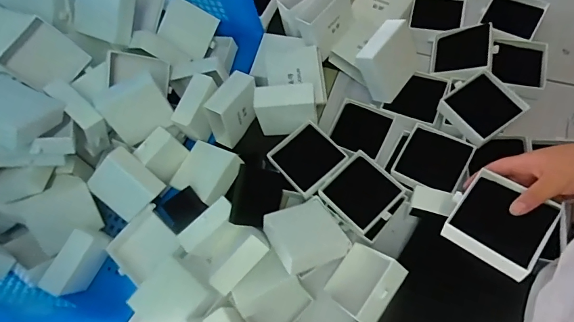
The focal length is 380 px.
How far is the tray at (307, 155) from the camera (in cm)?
57.5
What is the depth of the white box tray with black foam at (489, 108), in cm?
57.4
